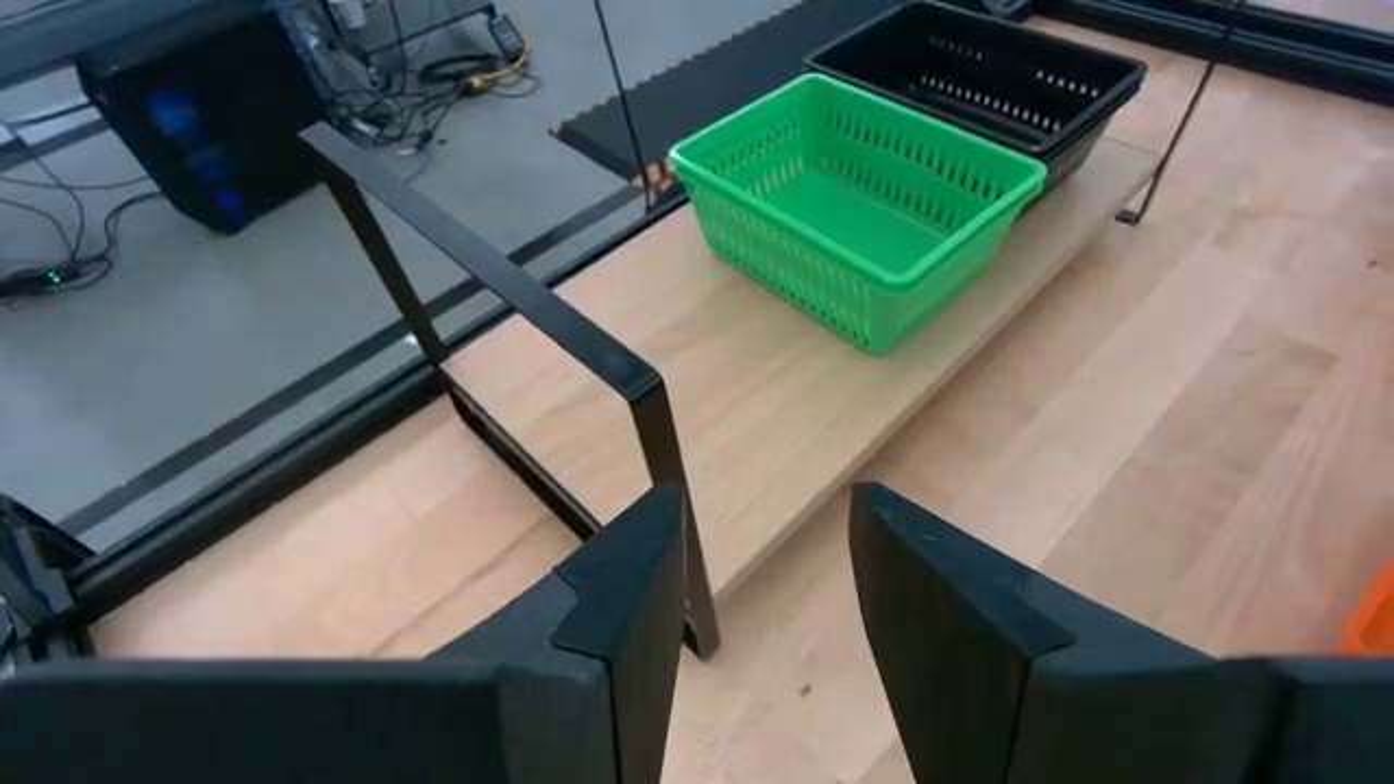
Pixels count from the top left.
Distance to the camera of the black frame bar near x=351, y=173, compared with the black basket near x=1029, y=88: closer.
To place the green basket near x=859, y=203 at the black frame bar, the robot would have to move it horizontally to the left in the image.
To reach the black basket near x=1029, y=88, the black frame bar would have to move horizontally in the image, toward the right.
Against the black frame bar, in depth from the camera, the green basket near x=859, y=203 is farther.
